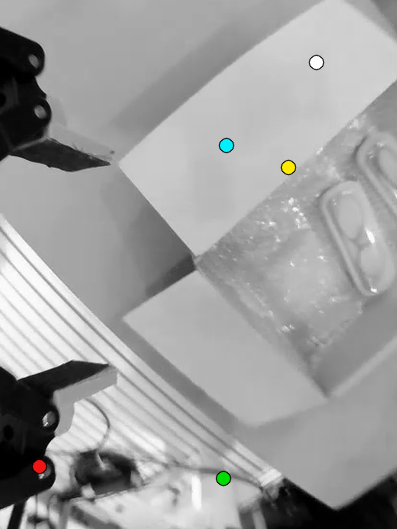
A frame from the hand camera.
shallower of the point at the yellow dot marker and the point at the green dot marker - The point at the yellow dot marker.
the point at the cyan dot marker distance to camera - 329 mm.
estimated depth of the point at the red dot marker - 85 mm.
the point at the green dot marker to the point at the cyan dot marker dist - 768 mm.
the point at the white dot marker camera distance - 314 mm.
